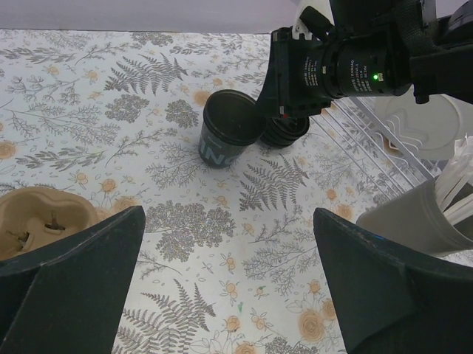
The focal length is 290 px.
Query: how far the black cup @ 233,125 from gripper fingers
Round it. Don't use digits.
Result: twenty-nine centimetres
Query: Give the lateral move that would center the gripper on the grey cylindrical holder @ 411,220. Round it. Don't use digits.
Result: right twenty-six centimetres
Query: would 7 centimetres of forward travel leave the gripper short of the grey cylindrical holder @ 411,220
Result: yep
